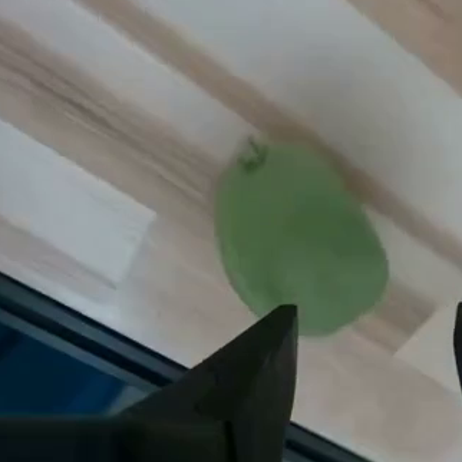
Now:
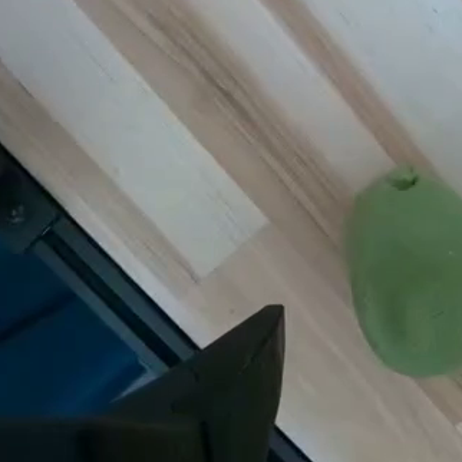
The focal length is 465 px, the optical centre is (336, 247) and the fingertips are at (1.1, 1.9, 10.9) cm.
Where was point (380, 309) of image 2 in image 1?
[261, 283]
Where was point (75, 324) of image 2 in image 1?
[38, 357]
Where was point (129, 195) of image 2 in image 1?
[19, 225]
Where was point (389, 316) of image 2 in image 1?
[269, 287]
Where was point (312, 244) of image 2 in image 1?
[206, 225]
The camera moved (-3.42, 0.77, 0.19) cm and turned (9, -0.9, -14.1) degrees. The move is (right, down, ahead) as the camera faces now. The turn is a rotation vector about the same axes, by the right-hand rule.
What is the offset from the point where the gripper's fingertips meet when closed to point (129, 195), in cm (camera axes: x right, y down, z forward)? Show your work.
In image 1: (19, 225)
Lens distortion: small
Corrected for the turn = (19, 225) rotated by (-9, 0.9, 14.1) degrees = (38, 223)
Shift in x = 38 − 129 = -91 px
Pixels from centre = 38 − 336 = -298 px
Depth = (focal length × move right − pixels from centre × move ahead) / shift = (465 × (-3.42) − (-298) × 0.19) / (-91) = (-1590.3 − (-56.62)) / (-91) = -1533.68 / (-91) = 16.9 cm
Right of the camera = (x − centre x) × depth / focal length = (129 − 336) × 16.9 / 465 = -7.5 cm
Down from the camera = (y − centre y) × depth / focal length = (195 − 247) × 16.9 / 465 = -1.9 cm
From the fingertips = (right, down, depth) − fingertips = (-7.5, -1.9, 16.9) − (1.1, 1.9, 10.9) = (-8.6, -3.8, 6.0) cm
Would the fingertips close on that exact spot? no
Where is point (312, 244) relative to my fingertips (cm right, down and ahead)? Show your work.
In image 1: (206, 225)
Lens distortion: small
Corrected for the turn = (206, 225) rotated by (-9, 0.9, 14.1) degrees = (214, 267)
Shift in x = 214 − 312 = -98 px
Pixels from centre = 214 − 336 = -122 px
Depth = (focal length × move right − pixels from centre × move ahead) / shift = (465 × (-3.42) − (-122) × 0.19) / (-98) = (-1590.3 − (-23.18)) / (-98) = -1567.12 / (-98) = 16.0 cm
Right of the camera = (x − centre x) × depth / focal length = (312 − 336) × 16.0 / 465 = -0.8 cm
Down from the camera = (y − centre y) × depth / focal length = (244 − 247) × 16.0 / 465 = -0.1 cm
From the fingertips = (right, down, depth) − fingertips = (-0.8, -0.1, 16.0) − (1.1, 1.9, 10.9) = (-1.9, -2.0, 5.1) cm
Would the fingertips close on that exact spot? no
